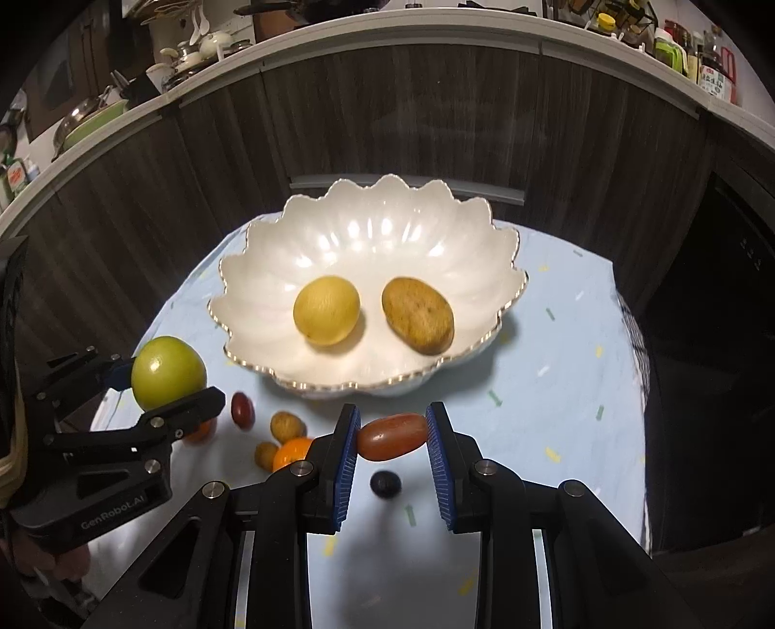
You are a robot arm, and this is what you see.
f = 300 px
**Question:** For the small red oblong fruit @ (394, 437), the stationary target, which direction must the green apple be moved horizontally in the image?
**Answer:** right

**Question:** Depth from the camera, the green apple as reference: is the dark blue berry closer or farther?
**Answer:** farther

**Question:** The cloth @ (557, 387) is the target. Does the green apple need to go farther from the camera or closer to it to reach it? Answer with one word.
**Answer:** farther

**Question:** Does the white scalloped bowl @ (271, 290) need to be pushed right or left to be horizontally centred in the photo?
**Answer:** right

